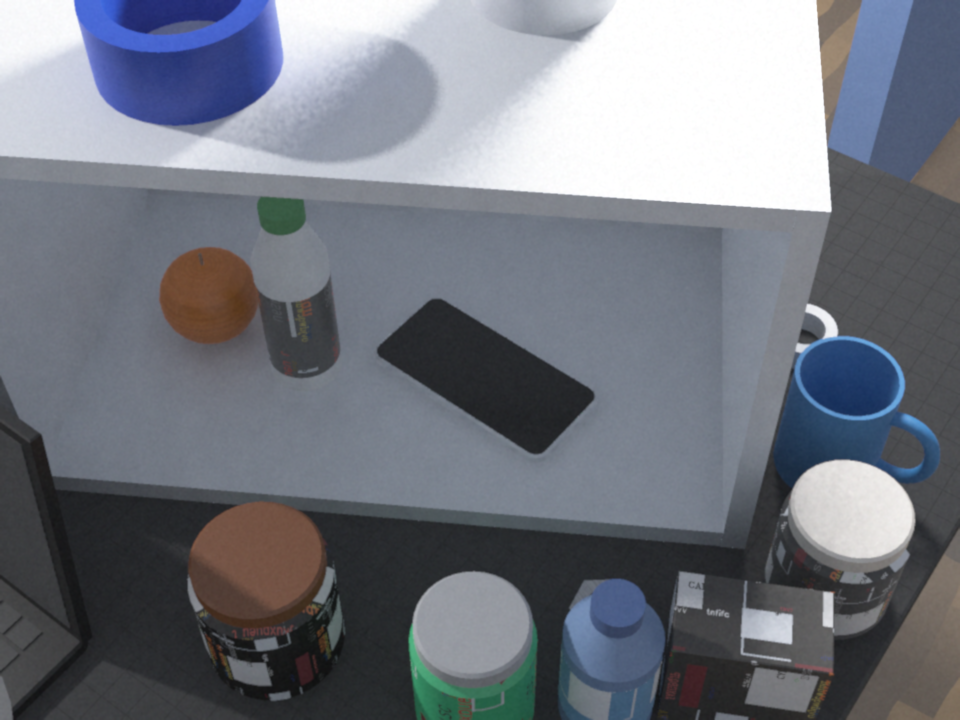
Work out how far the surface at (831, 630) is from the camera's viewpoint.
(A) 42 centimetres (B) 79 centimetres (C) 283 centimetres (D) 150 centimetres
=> (B) 79 centimetres
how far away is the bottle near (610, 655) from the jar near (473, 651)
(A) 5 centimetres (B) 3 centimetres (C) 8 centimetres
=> (C) 8 centimetres
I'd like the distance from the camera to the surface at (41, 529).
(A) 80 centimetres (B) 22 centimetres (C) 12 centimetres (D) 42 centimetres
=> (A) 80 centimetres
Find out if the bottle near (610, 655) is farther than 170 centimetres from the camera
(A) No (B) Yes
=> (A) No
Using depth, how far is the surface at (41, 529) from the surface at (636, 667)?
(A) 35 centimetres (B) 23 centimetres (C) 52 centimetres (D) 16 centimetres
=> (A) 35 centimetres
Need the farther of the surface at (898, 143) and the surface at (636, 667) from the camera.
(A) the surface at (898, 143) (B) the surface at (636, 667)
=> (A) the surface at (898, 143)
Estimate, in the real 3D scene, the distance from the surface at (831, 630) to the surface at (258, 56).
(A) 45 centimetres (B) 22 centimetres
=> (A) 45 centimetres
